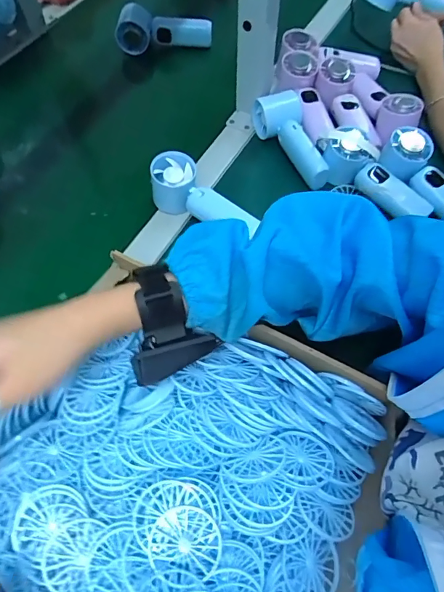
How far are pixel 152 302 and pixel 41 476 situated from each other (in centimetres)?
16.4

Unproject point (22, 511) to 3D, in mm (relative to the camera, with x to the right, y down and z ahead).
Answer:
(-148, 160, 311)

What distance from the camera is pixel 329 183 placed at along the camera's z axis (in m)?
0.556

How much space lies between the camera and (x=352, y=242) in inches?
13.43

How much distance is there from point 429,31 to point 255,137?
0.313m

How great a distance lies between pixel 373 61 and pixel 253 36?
0.276 meters

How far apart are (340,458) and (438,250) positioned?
182 millimetres

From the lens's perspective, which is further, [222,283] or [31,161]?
[31,161]

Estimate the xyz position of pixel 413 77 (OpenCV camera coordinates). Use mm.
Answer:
(312, -356, 680)

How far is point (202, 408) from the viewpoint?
1.165 ft

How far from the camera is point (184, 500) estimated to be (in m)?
0.309

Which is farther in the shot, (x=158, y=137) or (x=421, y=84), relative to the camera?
(x=158, y=137)

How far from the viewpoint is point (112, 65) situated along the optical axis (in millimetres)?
1029

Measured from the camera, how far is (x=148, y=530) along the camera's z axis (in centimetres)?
29.9

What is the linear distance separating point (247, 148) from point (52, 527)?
20.61 inches

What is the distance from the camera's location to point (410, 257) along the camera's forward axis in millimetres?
305

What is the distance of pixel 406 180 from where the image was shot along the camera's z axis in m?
0.523

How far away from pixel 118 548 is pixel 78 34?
3.292ft

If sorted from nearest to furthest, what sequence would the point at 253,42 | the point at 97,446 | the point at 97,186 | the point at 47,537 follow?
the point at 47,537, the point at 97,446, the point at 253,42, the point at 97,186

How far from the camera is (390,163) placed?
0.524 meters

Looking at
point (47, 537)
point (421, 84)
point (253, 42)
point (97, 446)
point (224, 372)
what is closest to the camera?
point (47, 537)

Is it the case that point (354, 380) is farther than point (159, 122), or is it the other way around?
point (159, 122)

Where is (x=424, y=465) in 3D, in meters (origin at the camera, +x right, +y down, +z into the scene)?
(0.125, 0.105, 0.257)
